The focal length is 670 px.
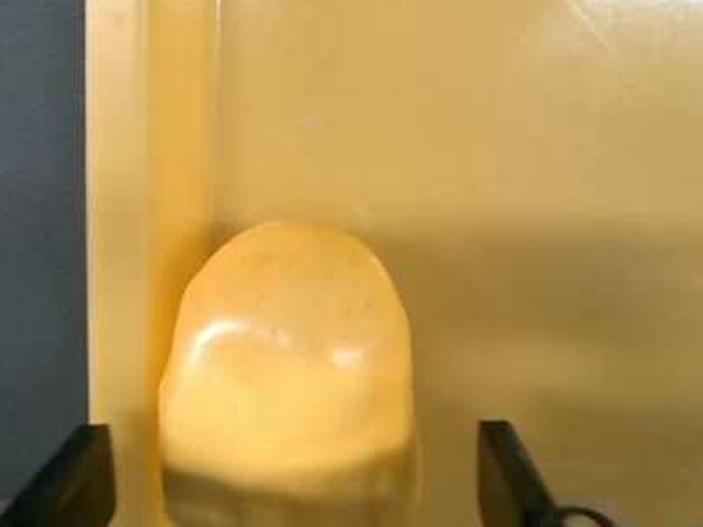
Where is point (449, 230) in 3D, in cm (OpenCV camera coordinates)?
(2.7, -0.9, 18.8)

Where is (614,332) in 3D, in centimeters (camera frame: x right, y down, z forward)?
(7.7, 2.0, 19.8)

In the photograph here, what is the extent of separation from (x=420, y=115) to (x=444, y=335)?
0.063 metres

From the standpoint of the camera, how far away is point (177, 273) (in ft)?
0.558

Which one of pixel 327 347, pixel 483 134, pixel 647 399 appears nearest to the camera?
pixel 327 347

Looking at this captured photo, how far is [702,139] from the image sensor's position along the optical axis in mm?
186

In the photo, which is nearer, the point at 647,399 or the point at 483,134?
the point at 483,134

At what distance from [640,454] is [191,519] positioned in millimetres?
135

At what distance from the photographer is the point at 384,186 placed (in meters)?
0.184

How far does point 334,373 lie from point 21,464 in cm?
11.7

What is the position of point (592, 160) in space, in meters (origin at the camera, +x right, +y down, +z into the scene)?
(0.067, -0.029, 0.186)

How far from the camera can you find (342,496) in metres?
0.149

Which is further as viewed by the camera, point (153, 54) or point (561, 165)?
point (561, 165)

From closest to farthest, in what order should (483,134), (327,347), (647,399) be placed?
1. (327,347)
2. (483,134)
3. (647,399)

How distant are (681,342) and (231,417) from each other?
0.135 m

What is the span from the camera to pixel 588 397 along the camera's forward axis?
7.96 inches

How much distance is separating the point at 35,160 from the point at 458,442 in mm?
146

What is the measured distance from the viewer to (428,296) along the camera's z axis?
0.192 m

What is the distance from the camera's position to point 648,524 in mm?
213

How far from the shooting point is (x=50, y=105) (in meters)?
0.177

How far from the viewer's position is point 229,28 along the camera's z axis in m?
0.171

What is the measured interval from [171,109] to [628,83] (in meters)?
0.123

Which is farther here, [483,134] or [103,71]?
[483,134]
